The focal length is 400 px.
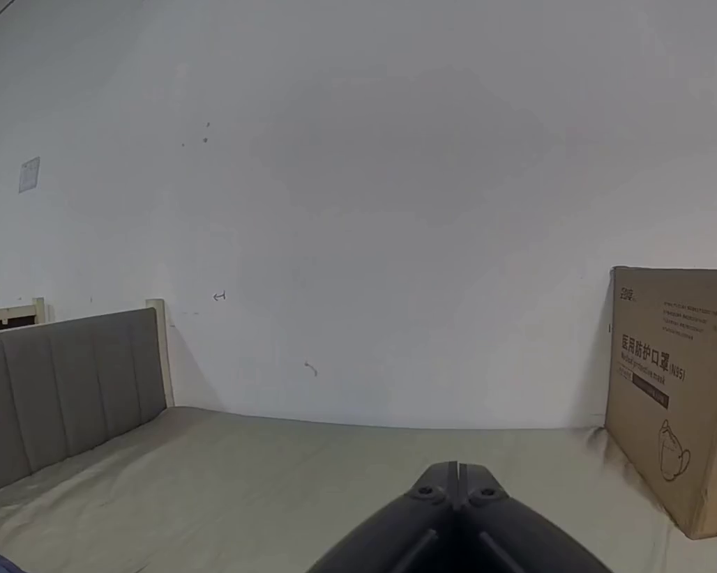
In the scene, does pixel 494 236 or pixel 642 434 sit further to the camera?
pixel 494 236

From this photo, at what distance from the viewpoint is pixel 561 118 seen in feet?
3.320

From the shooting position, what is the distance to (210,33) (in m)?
1.335

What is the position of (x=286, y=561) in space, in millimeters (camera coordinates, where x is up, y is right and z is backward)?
(-451, -146, -562)

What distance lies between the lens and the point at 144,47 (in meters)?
1.430

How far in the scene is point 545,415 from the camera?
3.494ft

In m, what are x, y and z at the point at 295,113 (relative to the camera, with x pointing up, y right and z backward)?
(0.565, -0.228, -1.241)

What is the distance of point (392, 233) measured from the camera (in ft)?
3.841

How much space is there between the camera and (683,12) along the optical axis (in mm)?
840

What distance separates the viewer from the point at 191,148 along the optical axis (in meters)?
1.354

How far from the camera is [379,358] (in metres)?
1.192

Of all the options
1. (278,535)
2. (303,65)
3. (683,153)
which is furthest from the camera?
(303,65)

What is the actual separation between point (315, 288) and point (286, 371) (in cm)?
29.1

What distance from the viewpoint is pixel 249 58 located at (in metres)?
1.286

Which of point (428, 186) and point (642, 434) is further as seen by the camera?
point (428, 186)

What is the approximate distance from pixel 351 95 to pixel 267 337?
81.7 cm

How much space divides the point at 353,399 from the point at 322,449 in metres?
0.232

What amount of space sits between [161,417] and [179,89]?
119.3 cm

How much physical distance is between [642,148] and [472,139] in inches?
21.00

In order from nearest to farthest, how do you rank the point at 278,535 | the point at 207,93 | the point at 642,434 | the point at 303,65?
the point at 278,535
the point at 642,434
the point at 303,65
the point at 207,93

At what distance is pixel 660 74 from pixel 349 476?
1499 mm

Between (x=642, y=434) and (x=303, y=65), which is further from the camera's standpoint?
(x=303, y=65)

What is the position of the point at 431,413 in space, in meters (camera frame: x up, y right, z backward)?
(-0.387, 0.213, -1.156)
